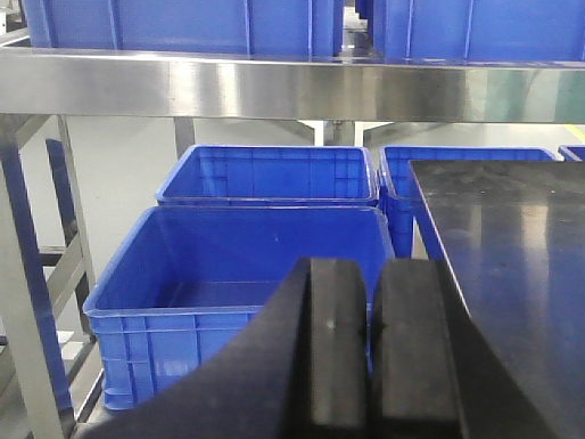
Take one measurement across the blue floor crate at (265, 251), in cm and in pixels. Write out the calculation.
Real size ≈ 49.9 cm
Edge pixels: (93, 329), (366, 207)
Apparent size = sqrt((366 - 93)^2 + (329 - 207)^2) = 299 px
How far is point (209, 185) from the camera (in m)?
1.351
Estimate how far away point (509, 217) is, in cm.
49.6
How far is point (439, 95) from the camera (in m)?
0.578
